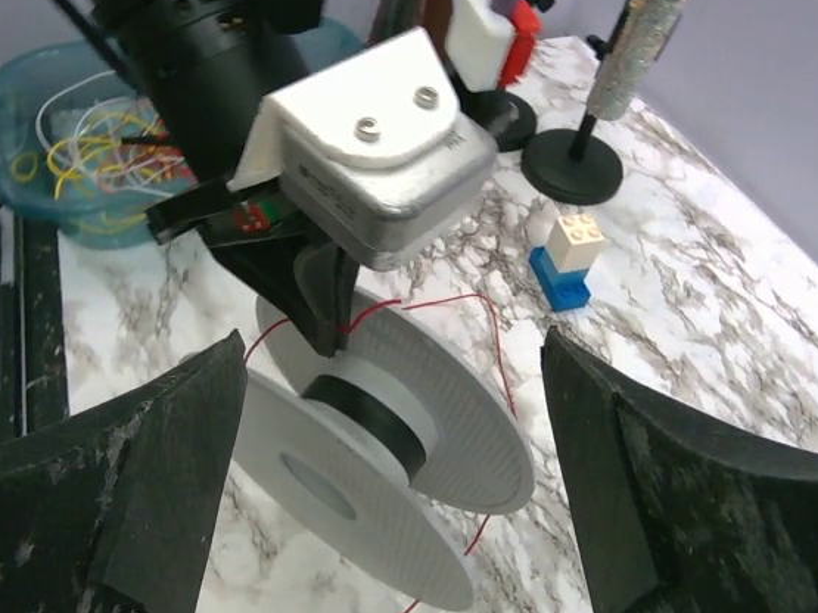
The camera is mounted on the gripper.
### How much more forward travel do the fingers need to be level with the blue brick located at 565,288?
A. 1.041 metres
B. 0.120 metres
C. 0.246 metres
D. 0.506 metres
C. 0.246 metres

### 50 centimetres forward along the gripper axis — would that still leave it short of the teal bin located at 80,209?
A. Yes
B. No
B. No

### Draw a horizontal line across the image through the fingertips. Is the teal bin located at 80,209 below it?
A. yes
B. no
B. no

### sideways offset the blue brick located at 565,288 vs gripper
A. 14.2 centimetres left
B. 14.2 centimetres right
B. 14.2 centimetres right

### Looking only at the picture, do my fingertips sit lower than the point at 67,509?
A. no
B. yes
A. no

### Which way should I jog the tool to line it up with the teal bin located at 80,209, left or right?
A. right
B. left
B. left

